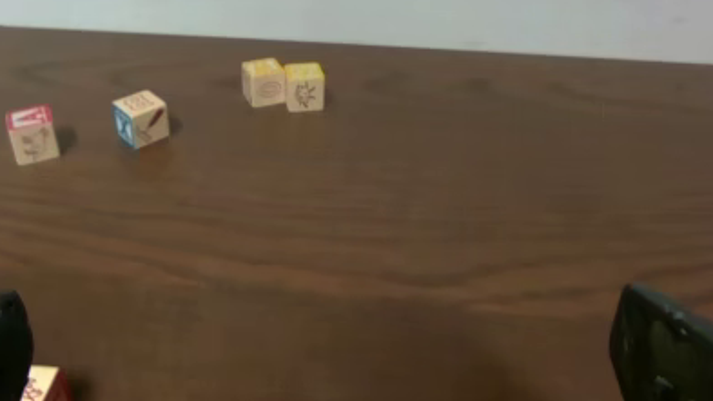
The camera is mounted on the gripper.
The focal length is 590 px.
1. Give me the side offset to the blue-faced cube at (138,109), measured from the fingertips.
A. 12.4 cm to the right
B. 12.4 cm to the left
B. 12.4 cm to the left
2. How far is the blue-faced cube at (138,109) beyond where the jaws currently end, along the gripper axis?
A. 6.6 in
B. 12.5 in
B. 12.5 in
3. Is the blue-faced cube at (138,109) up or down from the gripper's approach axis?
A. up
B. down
B. down
